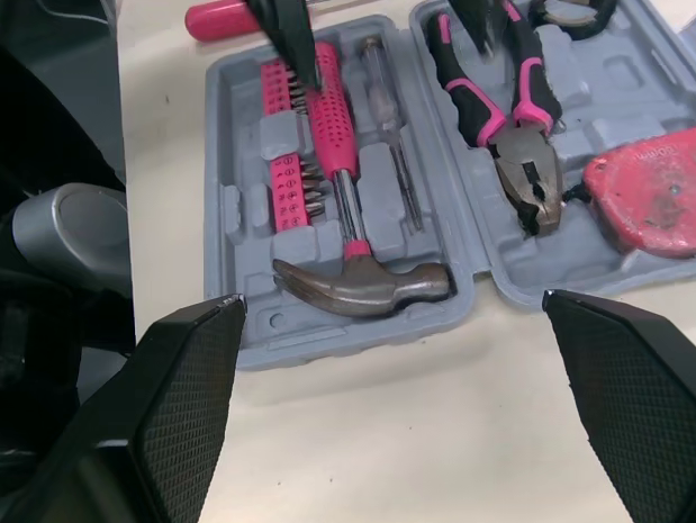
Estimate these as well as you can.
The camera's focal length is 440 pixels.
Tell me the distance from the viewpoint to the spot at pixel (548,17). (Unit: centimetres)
24.3 cm
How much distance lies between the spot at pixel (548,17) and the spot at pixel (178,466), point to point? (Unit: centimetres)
28.0 cm
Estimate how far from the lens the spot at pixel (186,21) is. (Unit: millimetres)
315 mm
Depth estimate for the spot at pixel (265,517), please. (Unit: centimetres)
18.2 cm
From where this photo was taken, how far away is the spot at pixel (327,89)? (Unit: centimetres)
24.9 cm
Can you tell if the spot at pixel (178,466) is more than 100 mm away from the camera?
no
